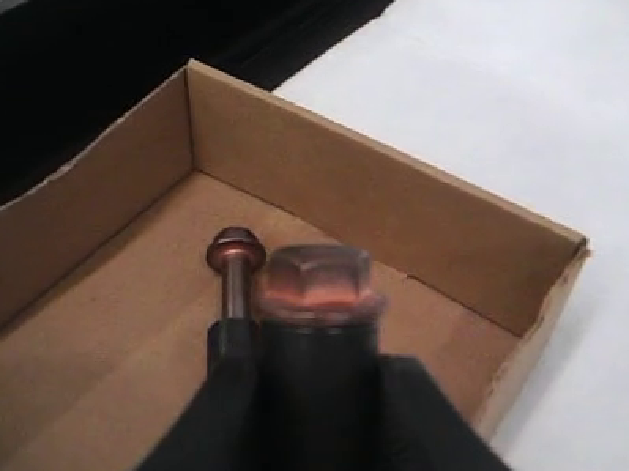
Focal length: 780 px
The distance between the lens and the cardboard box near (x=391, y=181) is 24.4 cm.
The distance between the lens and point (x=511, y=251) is 23.2 cm.
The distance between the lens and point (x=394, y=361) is 11.3 cm.
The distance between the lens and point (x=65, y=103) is 32.6 cm.
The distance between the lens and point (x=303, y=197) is 27.2 cm.
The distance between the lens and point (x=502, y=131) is 31.7 cm.
